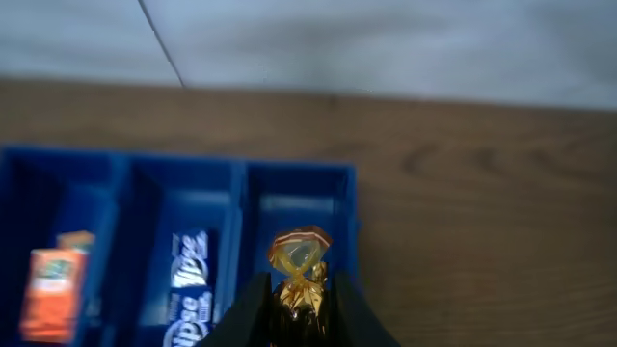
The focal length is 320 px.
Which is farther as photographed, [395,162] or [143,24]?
[395,162]

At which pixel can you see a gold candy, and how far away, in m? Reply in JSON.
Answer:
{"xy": [300, 259], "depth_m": 0.091}

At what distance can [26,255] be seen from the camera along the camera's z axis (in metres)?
0.269

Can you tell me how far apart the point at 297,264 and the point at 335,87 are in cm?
29.4

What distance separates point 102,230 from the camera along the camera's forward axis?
9.27 inches

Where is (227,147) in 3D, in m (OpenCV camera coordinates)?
(-0.090, -0.033, 0.358)

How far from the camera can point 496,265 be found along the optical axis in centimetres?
33.3

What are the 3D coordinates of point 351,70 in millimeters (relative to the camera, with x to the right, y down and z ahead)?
(45, -106, 316)

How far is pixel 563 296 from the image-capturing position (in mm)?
328

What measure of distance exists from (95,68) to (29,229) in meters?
0.179

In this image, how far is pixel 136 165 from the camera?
0.269 m

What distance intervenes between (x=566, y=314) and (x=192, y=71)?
1.524ft

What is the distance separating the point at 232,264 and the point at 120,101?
26.2cm

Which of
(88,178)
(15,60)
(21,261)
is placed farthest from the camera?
(15,60)

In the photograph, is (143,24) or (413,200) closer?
(143,24)

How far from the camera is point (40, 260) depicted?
0.262 metres

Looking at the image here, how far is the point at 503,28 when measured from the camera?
0.251 metres

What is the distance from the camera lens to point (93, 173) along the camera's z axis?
0.958 feet
